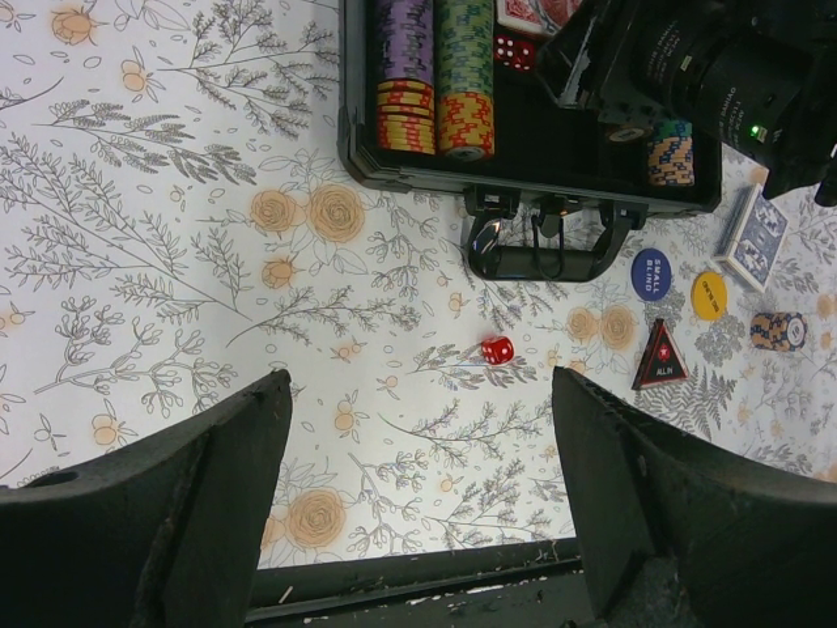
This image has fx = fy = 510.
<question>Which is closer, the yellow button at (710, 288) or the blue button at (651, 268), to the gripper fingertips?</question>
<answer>The blue button</answer>
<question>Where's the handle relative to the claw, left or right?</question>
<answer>Right</answer>
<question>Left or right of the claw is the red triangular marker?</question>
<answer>Right</answer>
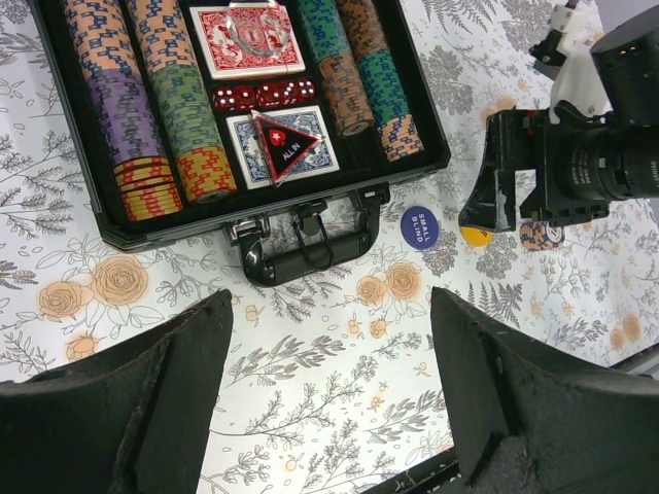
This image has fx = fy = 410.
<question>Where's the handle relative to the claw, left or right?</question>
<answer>Left</answer>
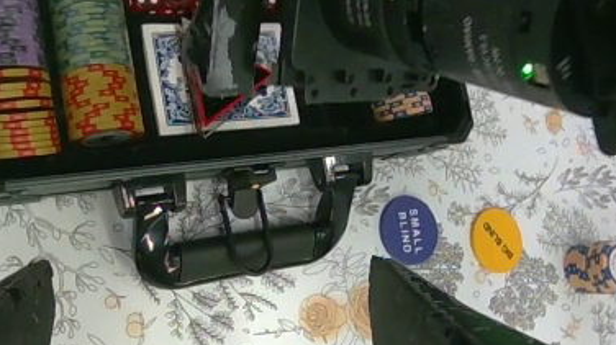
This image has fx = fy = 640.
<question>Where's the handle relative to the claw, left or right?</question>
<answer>Left</answer>
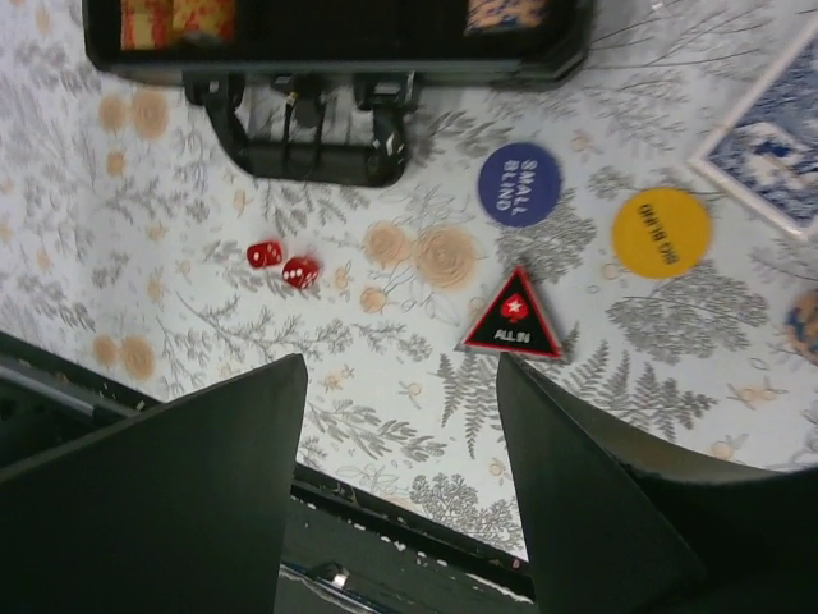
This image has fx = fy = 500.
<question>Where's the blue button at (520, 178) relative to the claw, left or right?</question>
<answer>Right</answer>
